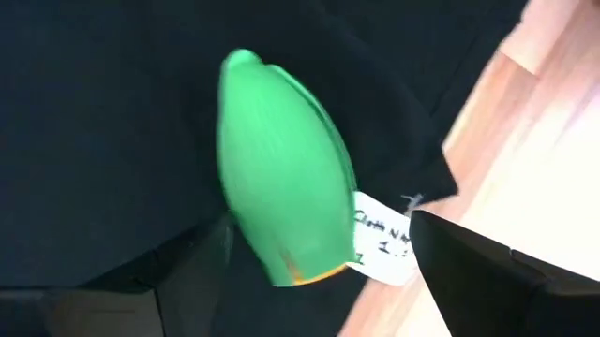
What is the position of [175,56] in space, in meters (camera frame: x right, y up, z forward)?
(-0.053, 0.050, 0.133)

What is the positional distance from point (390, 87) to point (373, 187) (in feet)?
0.16

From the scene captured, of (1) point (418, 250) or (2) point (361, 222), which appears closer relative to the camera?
(1) point (418, 250)

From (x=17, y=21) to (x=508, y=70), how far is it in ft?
0.77

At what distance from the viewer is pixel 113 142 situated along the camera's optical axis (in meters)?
0.13

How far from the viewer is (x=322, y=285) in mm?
148

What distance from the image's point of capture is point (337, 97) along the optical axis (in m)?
0.14

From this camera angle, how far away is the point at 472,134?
0.16m

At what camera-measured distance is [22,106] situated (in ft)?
0.43

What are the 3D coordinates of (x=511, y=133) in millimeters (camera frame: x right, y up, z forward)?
(114, 20, 161)

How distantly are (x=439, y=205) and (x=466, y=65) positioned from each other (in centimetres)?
7.3

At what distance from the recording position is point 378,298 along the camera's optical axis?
0.15m

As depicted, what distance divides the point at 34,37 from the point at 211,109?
8.1 cm

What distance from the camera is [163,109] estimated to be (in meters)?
0.14

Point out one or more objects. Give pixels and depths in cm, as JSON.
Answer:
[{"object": "bright green oval toy vegetable", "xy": [281, 201], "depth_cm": 10.9}]

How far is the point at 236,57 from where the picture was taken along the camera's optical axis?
0.12 meters

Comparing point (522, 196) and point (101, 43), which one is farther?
point (522, 196)

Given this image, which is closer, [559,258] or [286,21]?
[286,21]
